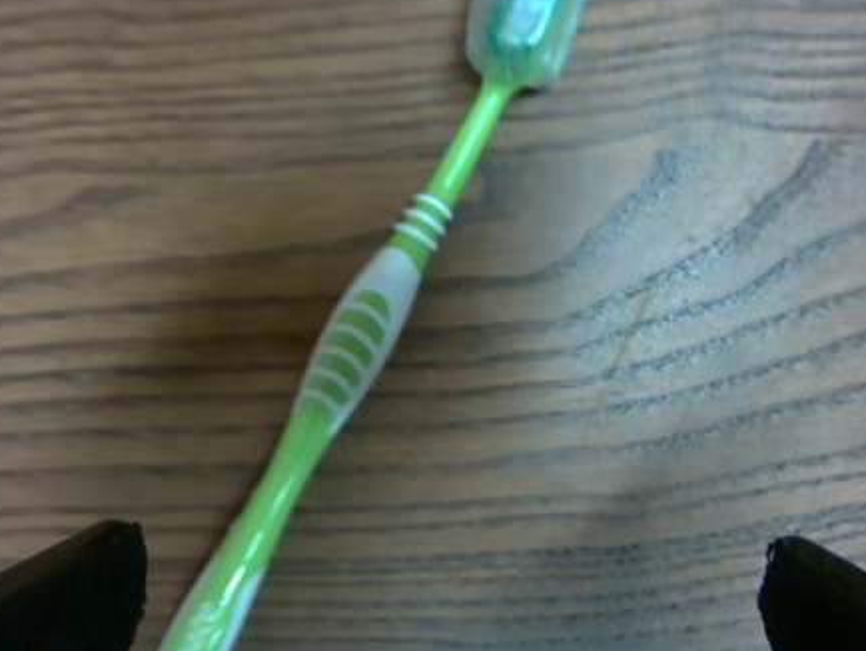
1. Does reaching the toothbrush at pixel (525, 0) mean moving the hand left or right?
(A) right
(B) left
(A) right
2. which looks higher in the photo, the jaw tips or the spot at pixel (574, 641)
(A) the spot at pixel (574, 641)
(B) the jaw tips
(B) the jaw tips
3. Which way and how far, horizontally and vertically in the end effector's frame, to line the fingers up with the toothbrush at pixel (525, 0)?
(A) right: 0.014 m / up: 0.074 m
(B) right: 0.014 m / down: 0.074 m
(A) right: 0.014 m / up: 0.074 m
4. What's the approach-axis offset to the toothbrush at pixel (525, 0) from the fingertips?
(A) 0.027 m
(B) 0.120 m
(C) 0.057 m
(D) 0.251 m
(C) 0.057 m
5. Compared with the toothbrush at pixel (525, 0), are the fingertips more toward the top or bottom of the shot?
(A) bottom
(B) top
(A) bottom
